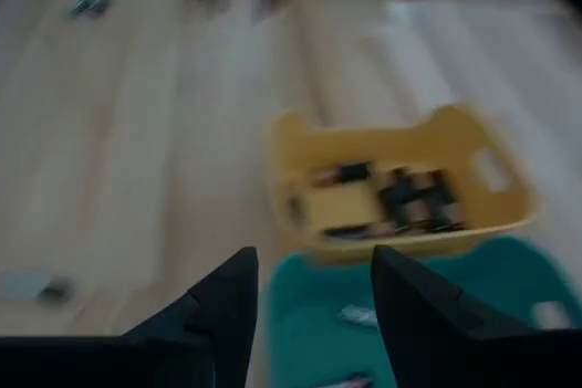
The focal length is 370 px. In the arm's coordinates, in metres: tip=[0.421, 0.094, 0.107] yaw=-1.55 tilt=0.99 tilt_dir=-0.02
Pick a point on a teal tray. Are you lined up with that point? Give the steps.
Teal tray: pixel (323, 349)
Spot straight below the gripper: (280, 356)
Error right in the picture ≈ 0.025 m
Error up in the picture ≈ 0.004 m
Picture right, in the arm's axes = (cos(yaw), sin(yaw)) = (cos(-1.55), sin(-1.55)) = (0.021, -1.000)
Picture up, in the arm's axes = (-sin(yaw), cos(yaw)) = (1.000, 0.021)
Move = error right × picture right + error up × picture up = 0.025 × (0.021, -1.000) + 0.004 × (1.000, 0.021) = (0.005, -0.025) m
Goal = tip + move = (0.421, 0.094) + (0.005, -0.025) = (0.426, 0.069) m
Distance to move = √(0.005² + (-0.025)²) = 0.025 m
Lined up (within 0.02 m)? 0.025 ≥ 0.02, so no
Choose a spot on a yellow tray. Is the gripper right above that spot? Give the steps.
Yellow tray: pixel (449, 144)
Spot straight below the gripper: (280, 356)
Error right in the picture ≈ 0.124 m
Error up in the picture ≈ 0.142 m
Picture right, in the arm's axes = (cos(yaw), sin(yaw)) = (cos(-1.55), sin(-1.55)) = (0.021, -1.000)
Picture up, in the arm's axes = (-sin(yaw), cos(yaw)) = (1.000, 0.021)
Move = error right × picture right + error up × picture up = 0.124 × (0.021, -1.000) + 0.142 × (1.000, 0.021) = (0.145, -0.121) m
Goal = tip + move = (0.421, 0.094) + (0.145, -0.121) = (0.566, -0.027) m
Distance to move = √(0.145² + (-0.121)²) = 0.189 m
Lined up (within 0.02 m)? 0.189 ≥ 0.02, so no
